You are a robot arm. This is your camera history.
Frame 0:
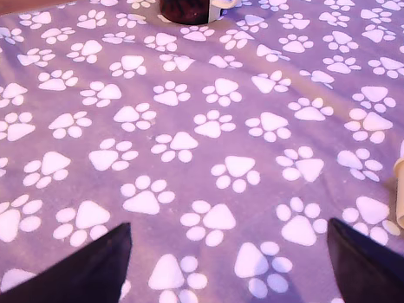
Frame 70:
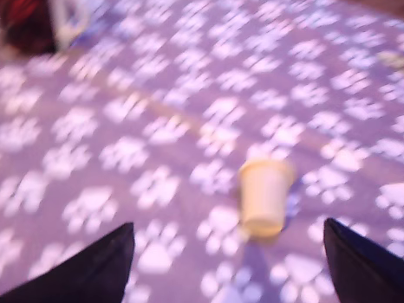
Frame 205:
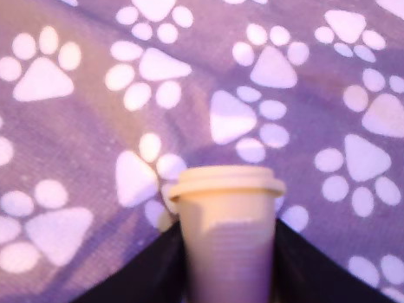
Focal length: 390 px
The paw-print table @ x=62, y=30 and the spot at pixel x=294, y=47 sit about 100 mm from each other.
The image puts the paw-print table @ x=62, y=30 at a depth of 164 mm.
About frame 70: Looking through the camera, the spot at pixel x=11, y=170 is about 283 mm away.
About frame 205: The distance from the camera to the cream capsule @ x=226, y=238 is 106 mm.
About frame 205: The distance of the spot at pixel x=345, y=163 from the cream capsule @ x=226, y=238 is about 71 mm.
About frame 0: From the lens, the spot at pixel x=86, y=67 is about 355 mm away.
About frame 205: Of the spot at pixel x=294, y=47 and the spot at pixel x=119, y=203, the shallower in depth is the spot at pixel x=119, y=203.
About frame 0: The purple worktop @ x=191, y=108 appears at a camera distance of 315 mm.
